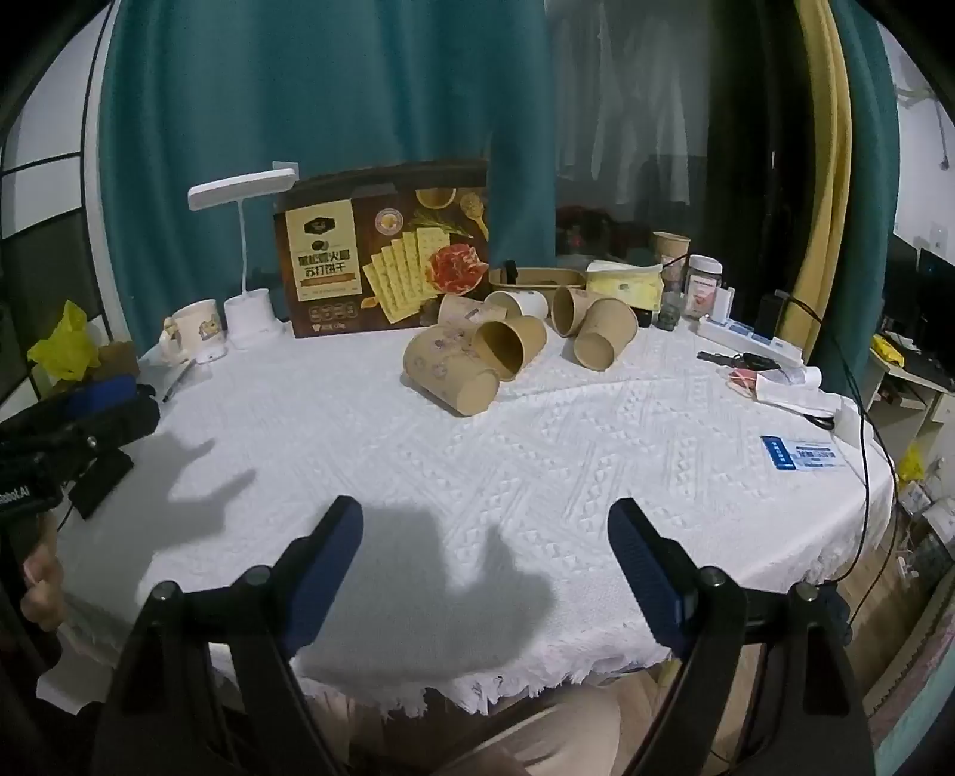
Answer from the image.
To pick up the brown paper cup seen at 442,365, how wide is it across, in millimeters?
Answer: 58 millimeters
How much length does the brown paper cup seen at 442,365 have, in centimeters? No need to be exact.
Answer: 10 centimeters
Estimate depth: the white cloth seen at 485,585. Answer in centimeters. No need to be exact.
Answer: 21 centimeters
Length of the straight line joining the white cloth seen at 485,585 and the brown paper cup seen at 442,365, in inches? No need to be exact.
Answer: 8 inches
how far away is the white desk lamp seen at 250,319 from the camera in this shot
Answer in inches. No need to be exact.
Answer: 21 inches
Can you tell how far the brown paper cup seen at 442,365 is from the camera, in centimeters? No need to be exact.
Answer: 35 centimeters
